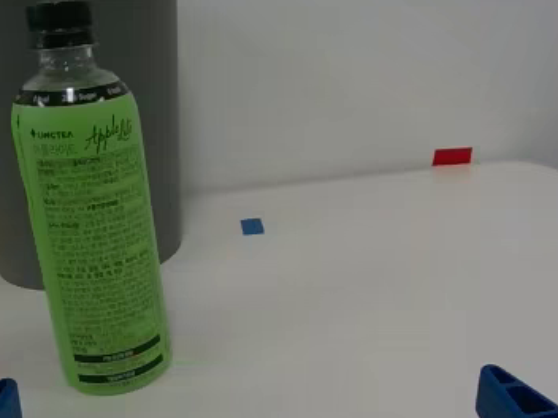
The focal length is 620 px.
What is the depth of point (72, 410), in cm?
33.6
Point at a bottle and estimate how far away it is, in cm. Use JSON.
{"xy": [78, 148], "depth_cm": 29.2}
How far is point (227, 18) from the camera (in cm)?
58.7
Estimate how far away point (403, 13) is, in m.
0.612
